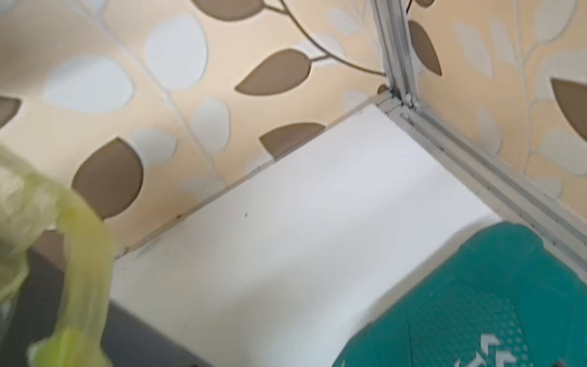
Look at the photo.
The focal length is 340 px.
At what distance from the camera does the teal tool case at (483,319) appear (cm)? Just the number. 22.0
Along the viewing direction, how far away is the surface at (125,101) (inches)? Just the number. 18.7
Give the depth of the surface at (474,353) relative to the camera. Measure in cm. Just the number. 21.0
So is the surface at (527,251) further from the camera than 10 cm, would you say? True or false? true
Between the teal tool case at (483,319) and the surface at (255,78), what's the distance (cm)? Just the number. 40.6
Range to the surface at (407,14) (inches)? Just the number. 18.5
